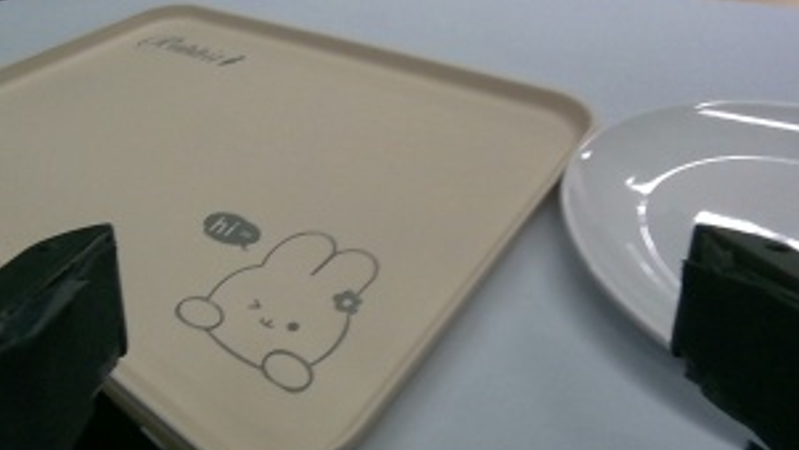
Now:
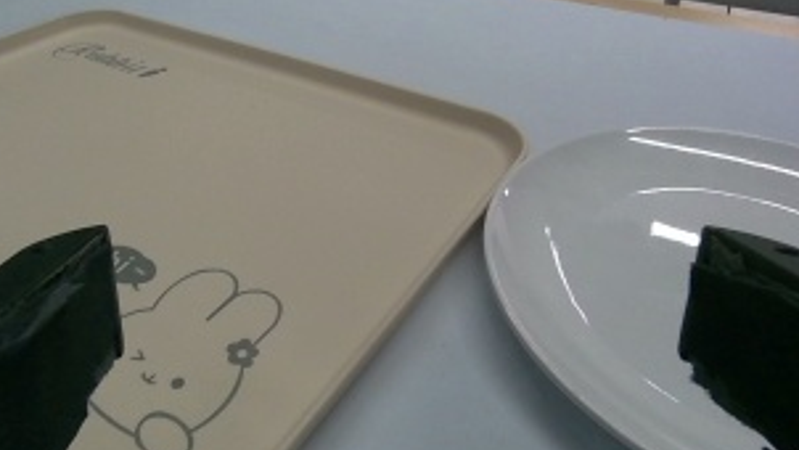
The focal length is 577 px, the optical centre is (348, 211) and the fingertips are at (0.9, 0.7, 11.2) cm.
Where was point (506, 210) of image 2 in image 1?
[585, 177]
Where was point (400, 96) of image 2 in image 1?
[469, 78]
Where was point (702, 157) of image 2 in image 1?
[773, 128]
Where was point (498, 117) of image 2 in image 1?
[565, 95]
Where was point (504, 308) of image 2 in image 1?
[587, 264]
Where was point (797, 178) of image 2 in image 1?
out of view
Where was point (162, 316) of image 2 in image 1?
[271, 271]
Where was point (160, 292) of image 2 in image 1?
[266, 252]
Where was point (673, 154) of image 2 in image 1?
[744, 126]
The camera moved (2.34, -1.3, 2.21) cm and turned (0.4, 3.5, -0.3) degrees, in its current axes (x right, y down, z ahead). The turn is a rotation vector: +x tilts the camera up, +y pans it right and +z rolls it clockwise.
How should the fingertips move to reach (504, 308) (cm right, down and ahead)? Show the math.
Match in image 1: (587, 264)
Lens distortion: small
Without the rotation = (587, 264) rotated by (-0.4, -3.5, 0.3) degrees = (547, 268)
Shift in x = 547 - 504 = 43 px
Pixels from centre = 547 - 348 = 199 px
Depth = (focal length * move right - pixels from centre * move ahead) / shift = (577 * 2.34 - 199 * 2.21) / 43 = (1350.18 - 439.79) / 43 = 910.39 / 43 = 21.2 cm
Right of the camera = (x - centre x) * depth / focal length = (504 - 348) * 21.2 / 577 = 5.7 cm
Down from the camera = (y - centre y) * depth / focal length = (308 - 211) * 21.2 / 577 = 3.6 cm
From the fingertips = (right, down, depth) - fingertips = (5.7, 3.6, 21.2) - (0.9, 0.7, 11.2) = (4.8, 2.9, 10.0) cm
Is that point where the fingertips would close? no
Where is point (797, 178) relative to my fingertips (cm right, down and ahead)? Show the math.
Match in image 1: out of view, so can't triangulate
Estimated depth: about 26.8 cm
Right of the camera: about 21.1 cm
Down from the camera: about -1.5 cm
From the fingertips = (right, down, depth) - fingertips = (21.1, -1.5, 26.8) - (0.9, 0.7, 11.2) = (20.2, -2.2, 15.6) cm
Is that point where the fingertips would close? no
